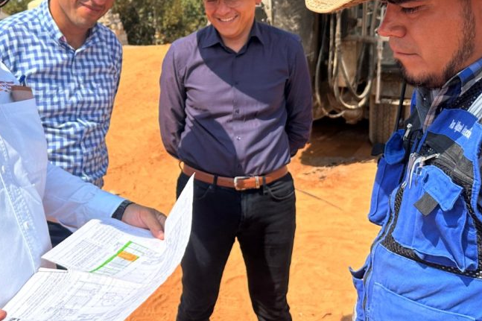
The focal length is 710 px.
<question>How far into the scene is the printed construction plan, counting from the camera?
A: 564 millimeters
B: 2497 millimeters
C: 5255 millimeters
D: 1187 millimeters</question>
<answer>D</answer>
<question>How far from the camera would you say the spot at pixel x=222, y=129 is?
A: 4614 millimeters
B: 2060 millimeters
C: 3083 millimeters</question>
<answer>B</answer>
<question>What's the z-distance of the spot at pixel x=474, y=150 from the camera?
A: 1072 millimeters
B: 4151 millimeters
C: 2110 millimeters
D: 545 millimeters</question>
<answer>A</answer>
